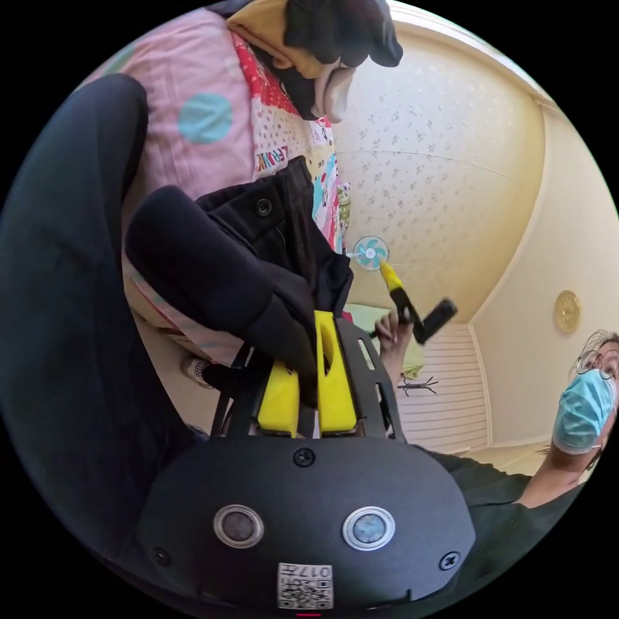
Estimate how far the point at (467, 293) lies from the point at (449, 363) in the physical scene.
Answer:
Looks like 3.9 feet.
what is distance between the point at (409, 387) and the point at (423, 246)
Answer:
That's roughly 6.3 feet.
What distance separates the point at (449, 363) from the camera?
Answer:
Looks like 8.1 feet.
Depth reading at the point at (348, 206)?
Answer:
Approximately 5.0 feet.
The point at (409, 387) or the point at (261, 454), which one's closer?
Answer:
It's the point at (261, 454).
